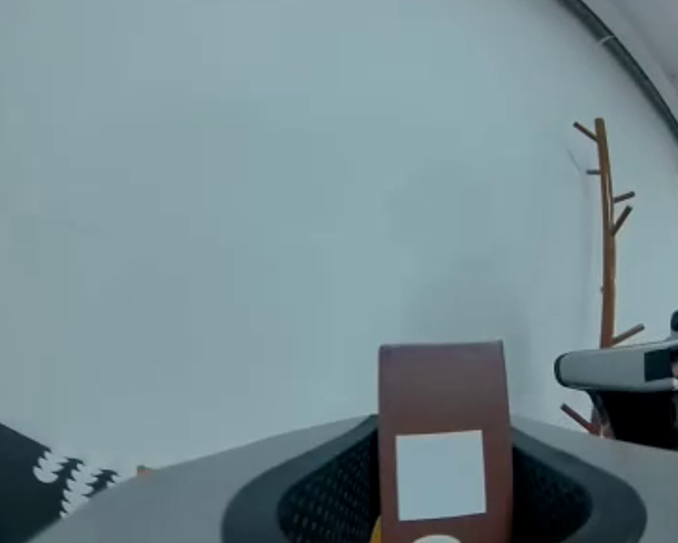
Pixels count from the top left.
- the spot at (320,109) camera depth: 0.546 metres
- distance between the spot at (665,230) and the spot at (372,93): 1.590 metres
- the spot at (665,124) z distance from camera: 1.016 metres
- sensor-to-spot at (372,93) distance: 0.571 metres
